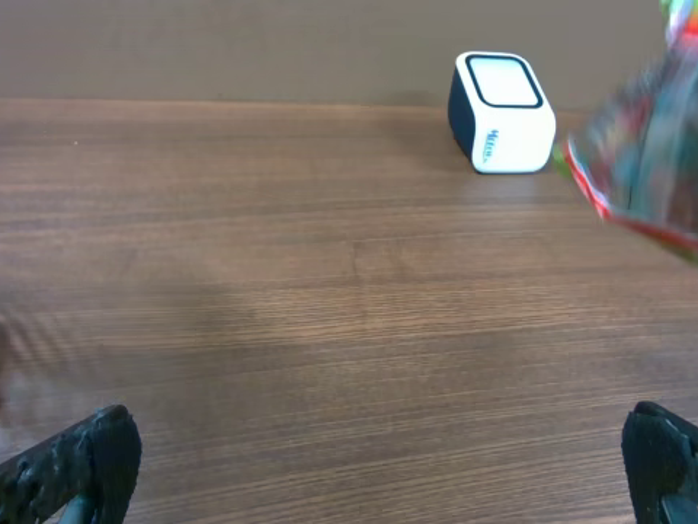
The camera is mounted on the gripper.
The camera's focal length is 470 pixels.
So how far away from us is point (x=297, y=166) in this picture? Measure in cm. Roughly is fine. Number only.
47

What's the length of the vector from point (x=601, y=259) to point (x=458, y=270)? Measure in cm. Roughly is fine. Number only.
13

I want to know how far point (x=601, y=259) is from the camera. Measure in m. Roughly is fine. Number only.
0.39

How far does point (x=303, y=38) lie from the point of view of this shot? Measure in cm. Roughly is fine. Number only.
54

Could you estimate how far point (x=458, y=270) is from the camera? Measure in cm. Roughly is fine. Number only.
36

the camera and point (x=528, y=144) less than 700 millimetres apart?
Yep

